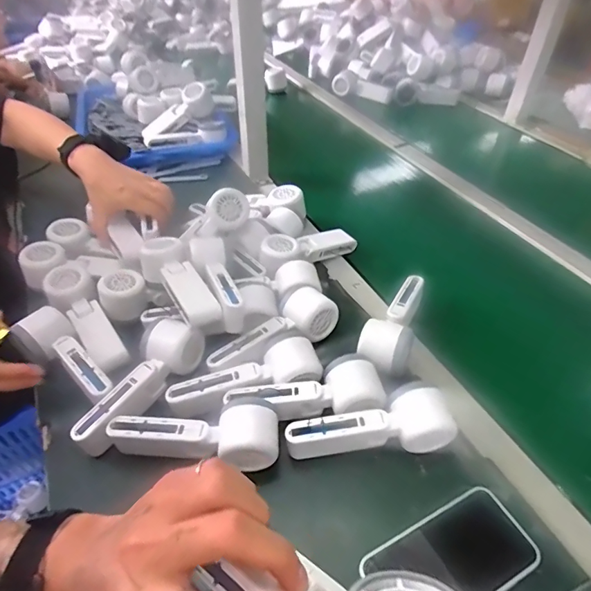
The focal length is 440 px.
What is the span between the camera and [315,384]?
46.7cm

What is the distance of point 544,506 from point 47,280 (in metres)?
0.61

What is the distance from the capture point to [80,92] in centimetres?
108.1

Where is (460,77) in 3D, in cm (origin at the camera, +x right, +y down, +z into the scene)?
(45.0, -59.4, 120.2)

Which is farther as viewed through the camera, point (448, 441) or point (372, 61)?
point (372, 61)

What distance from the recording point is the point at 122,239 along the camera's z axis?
67.4cm

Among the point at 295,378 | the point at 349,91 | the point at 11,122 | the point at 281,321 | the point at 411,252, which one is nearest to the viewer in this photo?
the point at 295,378

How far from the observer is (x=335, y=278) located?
2.096ft

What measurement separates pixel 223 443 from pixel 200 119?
72.5 centimetres

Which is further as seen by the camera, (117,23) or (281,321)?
(117,23)

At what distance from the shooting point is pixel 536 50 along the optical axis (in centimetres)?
99.2

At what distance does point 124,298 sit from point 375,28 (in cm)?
110.1

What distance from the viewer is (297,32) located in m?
1.38

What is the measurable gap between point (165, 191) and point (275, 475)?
43.3 centimetres

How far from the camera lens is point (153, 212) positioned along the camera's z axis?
66.5 centimetres

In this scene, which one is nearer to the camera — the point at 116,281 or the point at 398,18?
the point at 116,281

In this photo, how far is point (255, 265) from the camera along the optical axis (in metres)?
0.61

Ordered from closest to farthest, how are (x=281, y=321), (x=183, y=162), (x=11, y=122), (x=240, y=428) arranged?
1. (x=240, y=428)
2. (x=281, y=321)
3. (x=11, y=122)
4. (x=183, y=162)

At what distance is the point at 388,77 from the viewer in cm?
119.3

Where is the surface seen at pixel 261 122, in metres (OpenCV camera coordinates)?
(-0.061, -0.314, 0.798)

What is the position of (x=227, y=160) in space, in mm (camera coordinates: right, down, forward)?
(-139, -274, 896)

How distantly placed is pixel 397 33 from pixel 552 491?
3.953 ft

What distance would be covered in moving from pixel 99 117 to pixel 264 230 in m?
0.60
